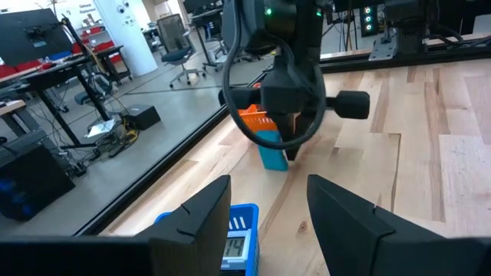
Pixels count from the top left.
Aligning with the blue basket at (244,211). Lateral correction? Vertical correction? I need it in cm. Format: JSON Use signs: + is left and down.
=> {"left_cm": 1.4, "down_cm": 9.6}
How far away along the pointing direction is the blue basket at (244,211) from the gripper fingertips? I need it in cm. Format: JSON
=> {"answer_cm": 11.1}
